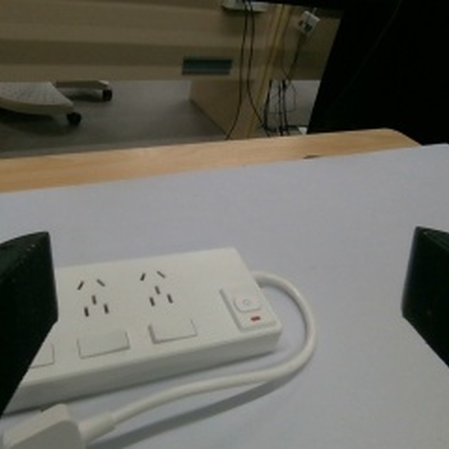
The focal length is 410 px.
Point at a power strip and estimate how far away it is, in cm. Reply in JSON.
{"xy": [152, 311], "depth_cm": 26.9}
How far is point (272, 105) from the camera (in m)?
1.817
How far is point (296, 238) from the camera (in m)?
0.399
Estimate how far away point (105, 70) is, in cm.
143.2
